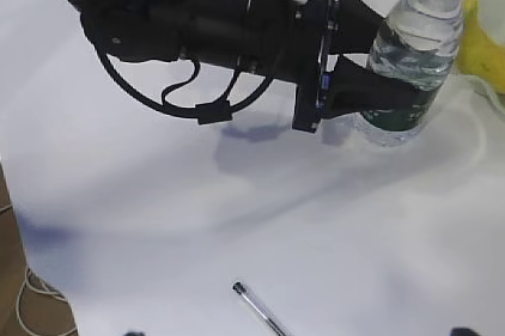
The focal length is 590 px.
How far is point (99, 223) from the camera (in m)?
0.531
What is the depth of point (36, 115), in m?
0.608
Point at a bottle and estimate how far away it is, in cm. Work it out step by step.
Pixel: (417, 43)
Endpoints: (380, 31), (452, 64)
Span in pixels = √((452 − 380)² + (64 − 31)²) = 79 px
True span ≈ 5.7 cm
Depth = focal length × true span ÷ span in pixels = 590 × 5.7 ÷ 79 = 42.6 cm
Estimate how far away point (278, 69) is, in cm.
41.8
